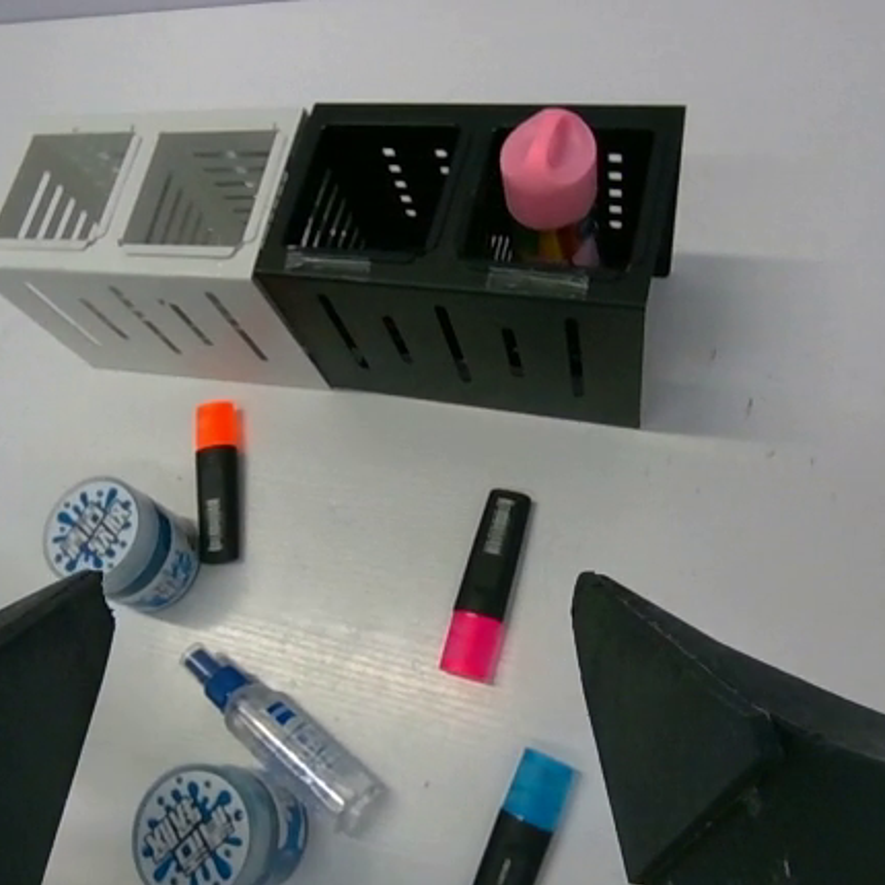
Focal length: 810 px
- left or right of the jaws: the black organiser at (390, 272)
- right
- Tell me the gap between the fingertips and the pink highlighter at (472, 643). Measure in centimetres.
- 28.4 cm
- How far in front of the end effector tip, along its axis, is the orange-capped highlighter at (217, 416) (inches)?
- 11.2 in
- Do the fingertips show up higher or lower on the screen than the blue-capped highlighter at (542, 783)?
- higher
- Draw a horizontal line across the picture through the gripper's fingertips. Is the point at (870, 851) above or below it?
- below
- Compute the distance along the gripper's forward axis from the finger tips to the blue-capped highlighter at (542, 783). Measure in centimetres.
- 6.1 cm
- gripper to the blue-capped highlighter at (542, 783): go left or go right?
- right
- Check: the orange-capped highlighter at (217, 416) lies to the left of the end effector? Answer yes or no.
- yes
